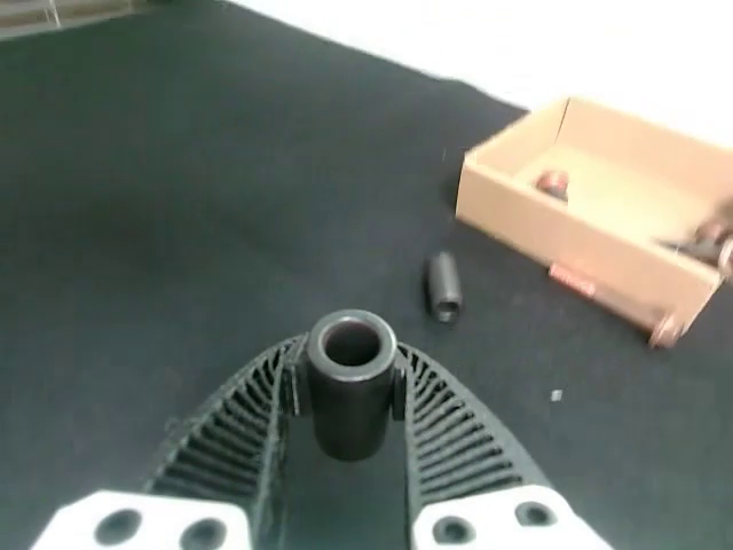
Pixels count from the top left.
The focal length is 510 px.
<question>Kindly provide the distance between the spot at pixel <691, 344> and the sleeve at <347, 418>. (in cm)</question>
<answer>22.8 cm</answer>
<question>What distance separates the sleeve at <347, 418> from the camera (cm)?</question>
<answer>11.9 cm</answer>
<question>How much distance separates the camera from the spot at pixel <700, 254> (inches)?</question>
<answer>10.7 in</answer>
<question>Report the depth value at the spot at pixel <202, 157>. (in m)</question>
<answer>0.381 m</answer>
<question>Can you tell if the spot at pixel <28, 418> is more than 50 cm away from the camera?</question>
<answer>Nope</answer>
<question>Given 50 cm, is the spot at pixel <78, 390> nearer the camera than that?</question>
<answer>Yep</answer>
